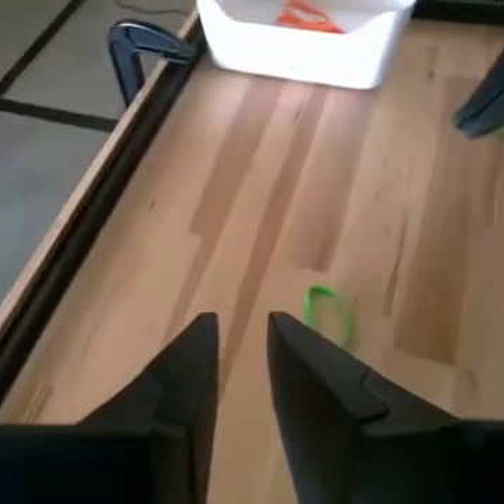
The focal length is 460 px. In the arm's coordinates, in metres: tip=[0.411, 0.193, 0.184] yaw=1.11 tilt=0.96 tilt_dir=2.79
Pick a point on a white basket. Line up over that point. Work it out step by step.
White basket: pixel (263, 48)
Where the gripper would land: (274, 471)
Offset right in the picture ≈ 0.021 m, ignoring height (the point only appears left of the landing spot because of the viewpoint)
Offset up in the picture ≈ 0.353 m
Picture right, in the arm's axes = (cos(yaw), sin(yaw)) = (cos(1.11), sin(1.11)) = (0.445, 0.896)
Picture up, in the arm's axes = (-sin(yaw), cos(yaw)) = (-0.896, 0.445)
Move = offset right · picture right + offset up · picture up = 0.021 · (0.445, 0.896) + 0.353 · (-0.896, 0.445) = (-0.307, 0.176) m
New position = tip + move = (0.411, 0.193) + (-0.307, 0.176) = (0.104, 0.369) m
Length of the move = √((-0.307)² + 0.176²) = 0.354 m
Lined up before moving (within 0.02 m)? 0.354 ≥ 0.02, so no
